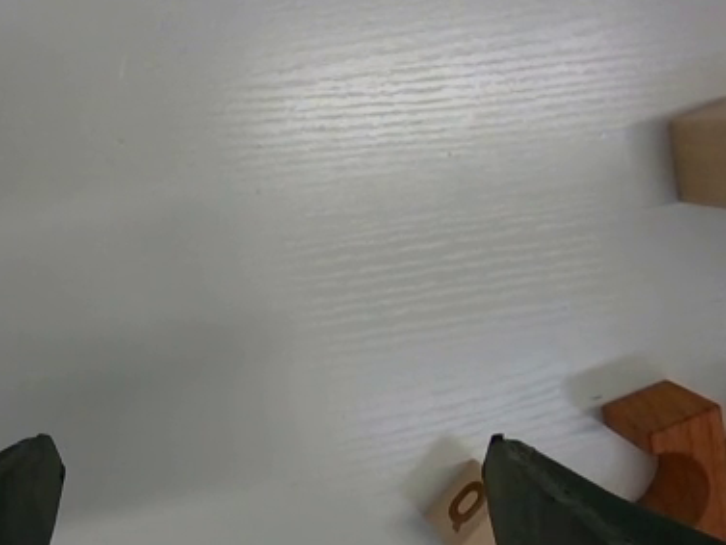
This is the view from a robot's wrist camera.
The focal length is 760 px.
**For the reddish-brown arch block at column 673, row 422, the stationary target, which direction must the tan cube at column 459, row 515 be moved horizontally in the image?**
right

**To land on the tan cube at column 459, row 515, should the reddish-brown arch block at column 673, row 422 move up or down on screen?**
down

